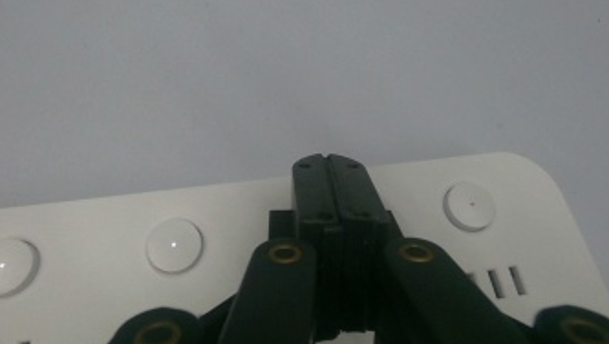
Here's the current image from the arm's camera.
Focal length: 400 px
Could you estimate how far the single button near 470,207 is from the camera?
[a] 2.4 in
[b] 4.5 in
b
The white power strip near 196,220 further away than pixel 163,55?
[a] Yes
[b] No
b
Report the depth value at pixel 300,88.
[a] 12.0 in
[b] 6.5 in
b
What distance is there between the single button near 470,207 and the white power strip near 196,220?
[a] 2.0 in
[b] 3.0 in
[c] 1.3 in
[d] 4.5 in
b
